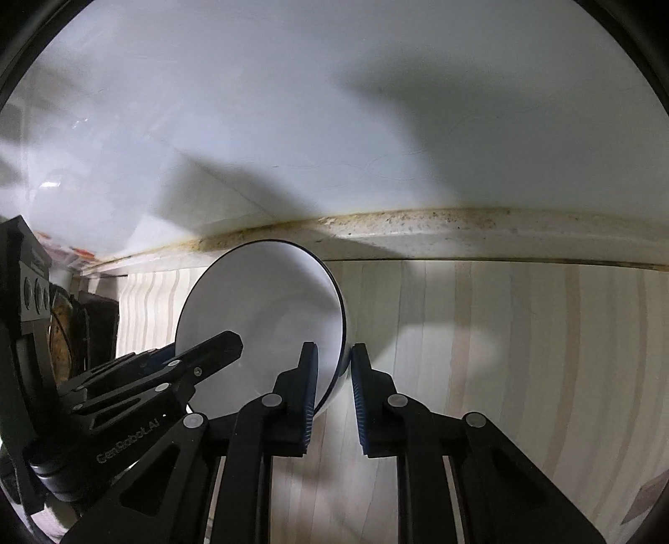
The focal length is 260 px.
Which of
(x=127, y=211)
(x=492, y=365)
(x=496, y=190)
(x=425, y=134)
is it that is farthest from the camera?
(x=127, y=211)

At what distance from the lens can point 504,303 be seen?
0.446 feet

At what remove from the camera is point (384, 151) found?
3.71 inches

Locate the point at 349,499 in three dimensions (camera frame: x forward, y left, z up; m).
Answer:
(0.143, -0.011, -0.160)

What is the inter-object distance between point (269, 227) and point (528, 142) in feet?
0.54

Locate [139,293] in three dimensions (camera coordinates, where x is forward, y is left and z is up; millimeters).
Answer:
(337, 321, -14)

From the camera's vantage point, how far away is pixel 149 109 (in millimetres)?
65

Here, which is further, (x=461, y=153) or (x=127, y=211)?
(x=127, y=211)

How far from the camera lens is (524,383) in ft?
0.39

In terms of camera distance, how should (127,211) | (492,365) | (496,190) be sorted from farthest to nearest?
(127,211)
(492,365)
(496,190)

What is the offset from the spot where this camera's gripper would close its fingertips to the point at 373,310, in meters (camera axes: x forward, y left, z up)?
(0.043, -0.025, 0.019)

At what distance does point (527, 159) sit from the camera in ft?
0.25

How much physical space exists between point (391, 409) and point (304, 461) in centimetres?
14.4

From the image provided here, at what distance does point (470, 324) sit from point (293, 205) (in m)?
0.13

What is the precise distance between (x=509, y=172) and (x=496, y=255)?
0.07 meters

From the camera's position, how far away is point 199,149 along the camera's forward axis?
9.7 centimetres

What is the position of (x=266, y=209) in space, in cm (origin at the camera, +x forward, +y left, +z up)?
(15.7, 4.4, 4.7)

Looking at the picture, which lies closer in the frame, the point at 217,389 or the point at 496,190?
the point at 496,190

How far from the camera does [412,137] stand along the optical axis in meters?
0.08

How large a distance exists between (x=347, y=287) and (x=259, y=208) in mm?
81

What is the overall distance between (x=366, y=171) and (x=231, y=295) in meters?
0.12

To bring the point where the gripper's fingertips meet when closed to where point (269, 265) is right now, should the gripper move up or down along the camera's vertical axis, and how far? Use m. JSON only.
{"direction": "up", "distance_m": 0.048}

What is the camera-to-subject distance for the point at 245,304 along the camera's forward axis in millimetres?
168

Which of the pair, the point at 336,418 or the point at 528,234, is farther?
the point at 336,418

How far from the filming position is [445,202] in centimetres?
12.2

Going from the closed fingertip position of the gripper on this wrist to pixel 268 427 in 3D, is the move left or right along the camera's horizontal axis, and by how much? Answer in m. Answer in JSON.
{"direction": "left", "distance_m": 0.021}

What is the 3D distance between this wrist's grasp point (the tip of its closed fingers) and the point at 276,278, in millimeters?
62
